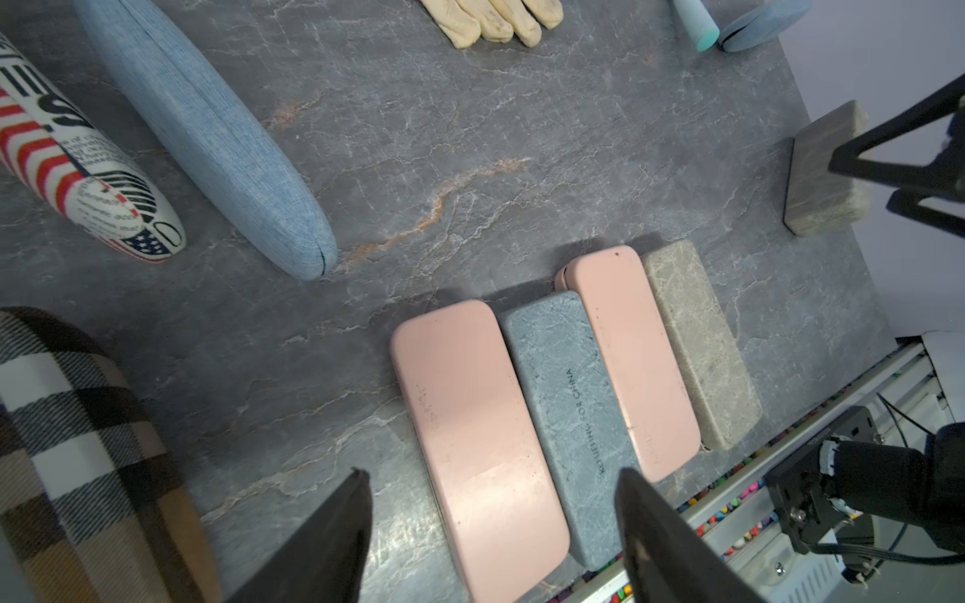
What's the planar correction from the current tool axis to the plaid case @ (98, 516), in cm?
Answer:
left 13.7 centimeters and down 3.1 centimeters
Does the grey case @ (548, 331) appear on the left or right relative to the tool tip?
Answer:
right
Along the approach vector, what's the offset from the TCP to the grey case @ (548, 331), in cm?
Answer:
13.1 centimeters
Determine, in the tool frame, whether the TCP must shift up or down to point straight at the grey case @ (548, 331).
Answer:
down
